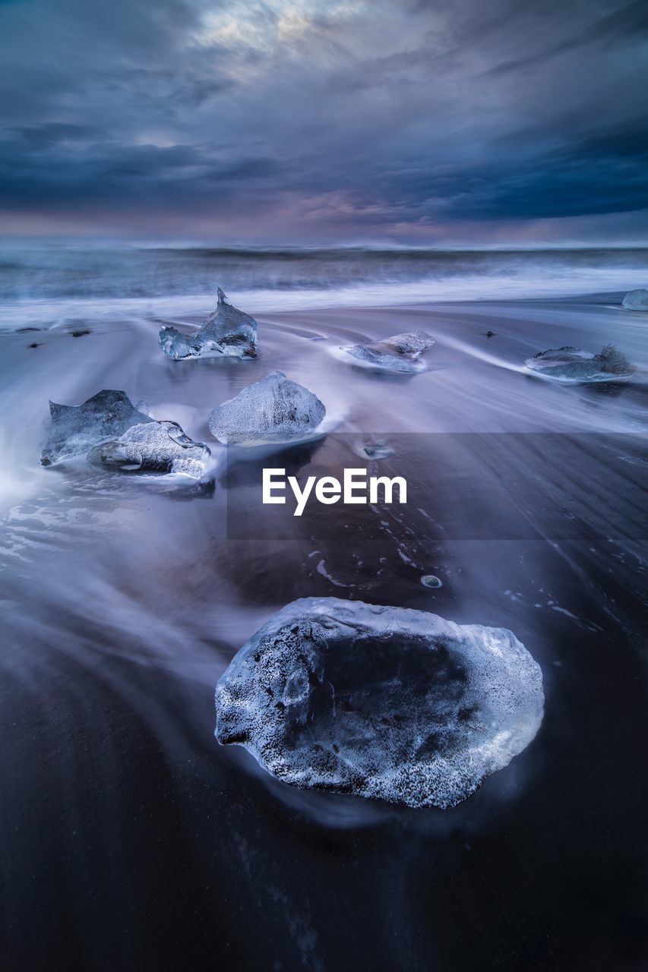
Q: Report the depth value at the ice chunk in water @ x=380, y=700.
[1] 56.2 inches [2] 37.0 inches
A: 2
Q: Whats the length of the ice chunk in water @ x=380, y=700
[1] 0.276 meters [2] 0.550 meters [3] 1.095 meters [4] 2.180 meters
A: 2
